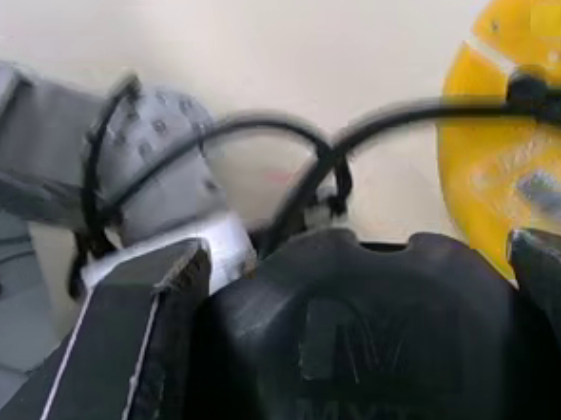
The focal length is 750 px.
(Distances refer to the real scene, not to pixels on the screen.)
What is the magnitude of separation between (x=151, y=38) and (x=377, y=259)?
1.462 ft

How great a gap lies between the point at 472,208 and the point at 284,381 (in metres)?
0.210

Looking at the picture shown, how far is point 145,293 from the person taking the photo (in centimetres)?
7.7

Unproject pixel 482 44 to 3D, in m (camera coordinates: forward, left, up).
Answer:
(0.281, -0.077, 0.063)

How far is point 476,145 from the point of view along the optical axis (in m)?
0.271

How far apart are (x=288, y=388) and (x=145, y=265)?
0.078ft

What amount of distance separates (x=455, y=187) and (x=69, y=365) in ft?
0.741

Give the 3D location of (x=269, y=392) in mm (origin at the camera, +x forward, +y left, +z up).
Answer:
(74, 1, -18)

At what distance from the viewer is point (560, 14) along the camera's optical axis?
26.2 centimetres

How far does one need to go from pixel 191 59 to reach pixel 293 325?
1.371ft

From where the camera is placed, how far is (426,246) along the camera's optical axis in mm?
87

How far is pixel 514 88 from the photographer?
0.838ft

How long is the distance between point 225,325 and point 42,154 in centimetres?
24.8

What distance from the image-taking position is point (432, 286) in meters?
0.081

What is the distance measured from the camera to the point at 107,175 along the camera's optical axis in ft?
0.965

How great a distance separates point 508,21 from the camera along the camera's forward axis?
0.274 m

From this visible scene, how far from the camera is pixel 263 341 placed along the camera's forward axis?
0.078 meters

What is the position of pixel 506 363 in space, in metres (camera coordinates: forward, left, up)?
(0.075, -0.023, -0.016)
